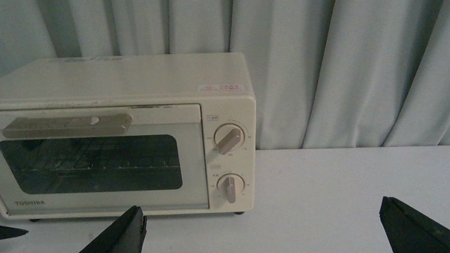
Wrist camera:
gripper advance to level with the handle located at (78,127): 0.201 m
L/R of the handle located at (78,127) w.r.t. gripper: left
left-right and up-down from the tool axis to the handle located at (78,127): left 0.165 m, down 0.072 m
